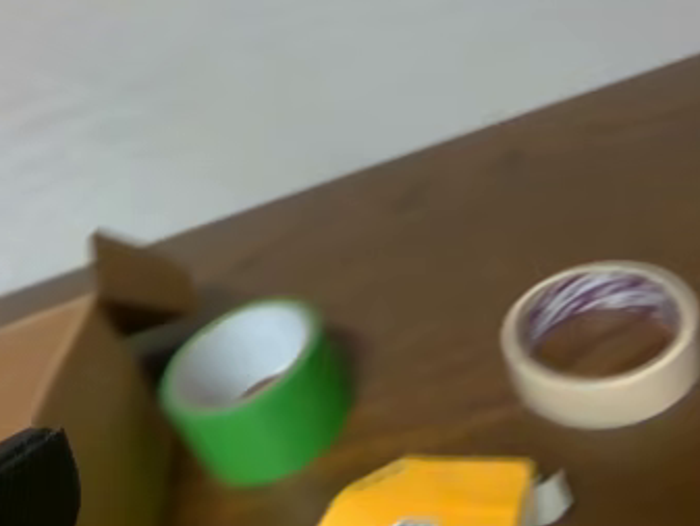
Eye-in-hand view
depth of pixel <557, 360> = 0.34 m
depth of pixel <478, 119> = 0.61 m
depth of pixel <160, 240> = 0.66 m
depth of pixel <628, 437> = 0.29 m
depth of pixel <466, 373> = 0.36 m
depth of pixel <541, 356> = 0.35 m
